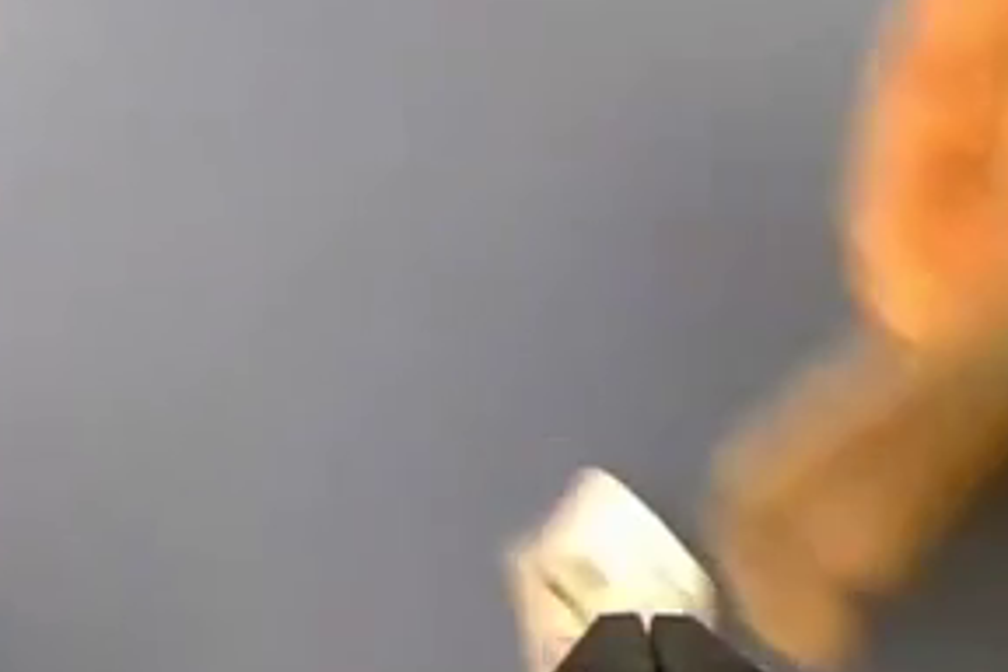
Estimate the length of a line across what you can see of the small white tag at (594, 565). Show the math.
Real size ≈ 2.9 cm
Opposite edges: (513, 595), (674, 536)
Size in pixels = sqrt((674 - 513)^2 + (595 - 536)^2) = 171 px
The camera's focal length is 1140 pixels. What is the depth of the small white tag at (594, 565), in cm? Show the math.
Distance = focal length * real size / size in pixels = 1140 * 2.9 / 171 = 19.3 cm
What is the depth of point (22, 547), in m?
0.221
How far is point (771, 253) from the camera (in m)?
0.208
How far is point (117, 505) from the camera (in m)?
0.221
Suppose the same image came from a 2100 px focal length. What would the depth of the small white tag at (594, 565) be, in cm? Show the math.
Distance = focal length * real size / size in pixels = 2100 * 2.9 / 171 = 35.6 cm
